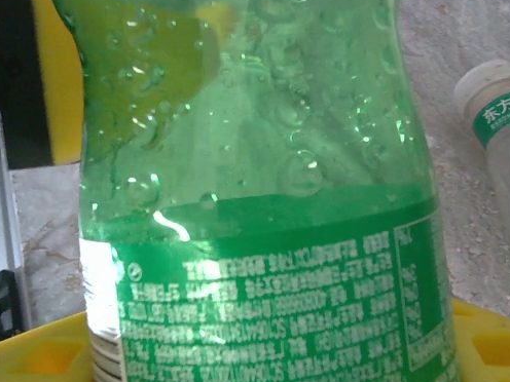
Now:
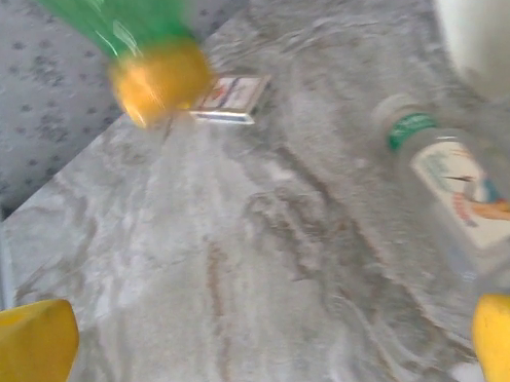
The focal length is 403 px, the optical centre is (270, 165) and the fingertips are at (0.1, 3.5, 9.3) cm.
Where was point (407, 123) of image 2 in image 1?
[509, 105]
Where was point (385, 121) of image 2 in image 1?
[473, 95]
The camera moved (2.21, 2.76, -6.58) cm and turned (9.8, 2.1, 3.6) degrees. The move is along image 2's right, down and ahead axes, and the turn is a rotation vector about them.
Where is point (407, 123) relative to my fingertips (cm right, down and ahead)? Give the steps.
Match in image 1: (509, 105)
Lens distortion: small
Without the rotation = (509, 105) rotated by (-9.8, -2.1, -3.6) degrees = (484, 161)
Shift in x = 484 - 407 = 77 px
Pixels from centre = 484 - 270 = 214 px
Depth = (focal length * move right - pixels from centre * move ahead) / shift = (403 * 2.21 - 214 * (-6.58)) / 77 = (890.63 - (-1408.12)) / 77 = 2298.75 / 77 = 29.9 cm
Right of the camera = (x - centre x) * depth / focal length = (407 - 270) * 29.9 / 403 = 10.2 cm
Down from the camera = (y - centre y) * depth / focal length = (123 - 165) * 29.9 / 403 = -3.1 cm
From the fingertips = (right, down, depth) - fingertips = (10.2, -3.1, 29.9) - (0.1, 3.5, 9.3) = (10.1, -6.6, 20.6) cm
Is that point where the fingertips would close? no
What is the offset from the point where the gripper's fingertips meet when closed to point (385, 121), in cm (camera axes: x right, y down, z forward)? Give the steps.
Match in image 1: (473, 95)
Lens distortion: small
Without the rotation = (473, 95) rotated by (-9.8, -2.1, -3.6) degrees = (449, 154)
Shift in x = 449 - 385 = 64 px
Pixels from centre = 449 - 270 = 179 px
Depth = (focal length * move right - pixels from centre * move ahead) / shift = (403 * 2.21 - 179 * (-6.58)) / 64 = (890.63 - (-1177.82)) / 64 = 2068.45 / 64 = 32.3 cm
Right of the camera = (x - centre x) * depth / focal length = (385 - 270) * 32.3 / 403 = 9.2 cm
Down from the camera = (y - centre y) * depth / focal length = (121 - 165) * 32.3 / 403 = -3.5 cm
From the fingertips = (right, down, depth) - fingertips = (9.2, -3.5, 32.3) - (0.1, 3.5, 9.3) = (9.1, -7.0, 23.0) cm
Is that point where the fingertips would close? no
